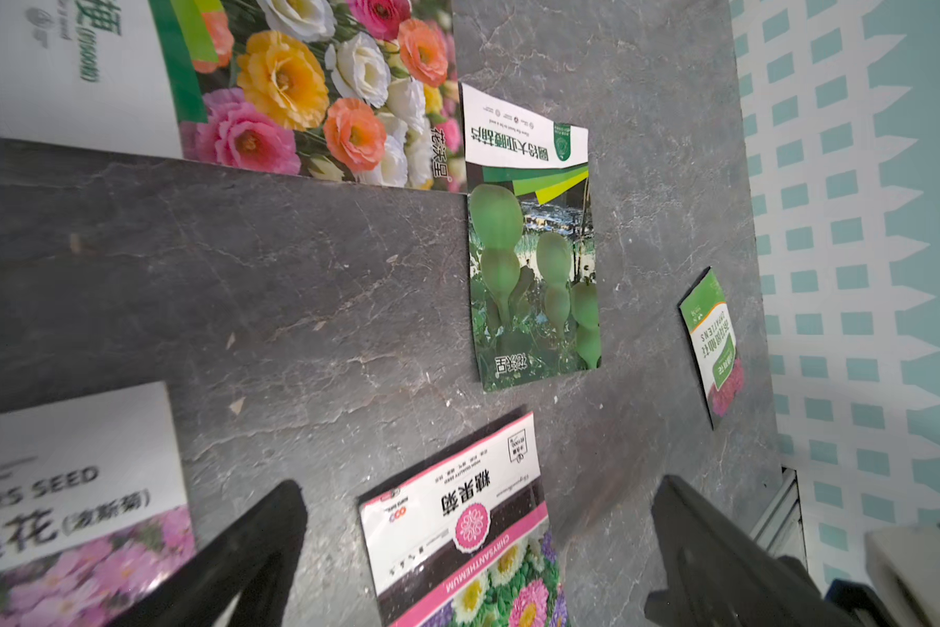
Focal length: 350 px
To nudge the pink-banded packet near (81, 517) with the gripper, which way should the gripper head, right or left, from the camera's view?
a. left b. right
a.
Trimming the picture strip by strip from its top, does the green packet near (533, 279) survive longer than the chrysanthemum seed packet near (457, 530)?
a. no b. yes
a.
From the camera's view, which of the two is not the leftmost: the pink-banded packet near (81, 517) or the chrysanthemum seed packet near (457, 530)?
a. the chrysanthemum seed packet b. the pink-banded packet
a.
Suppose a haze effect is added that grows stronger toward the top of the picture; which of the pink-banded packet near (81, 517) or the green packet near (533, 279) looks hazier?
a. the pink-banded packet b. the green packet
b.
